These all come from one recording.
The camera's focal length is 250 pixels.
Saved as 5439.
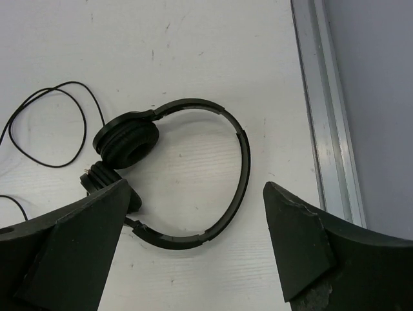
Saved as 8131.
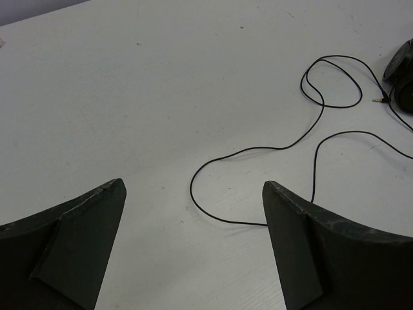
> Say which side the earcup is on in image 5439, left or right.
left
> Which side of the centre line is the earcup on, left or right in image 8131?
right
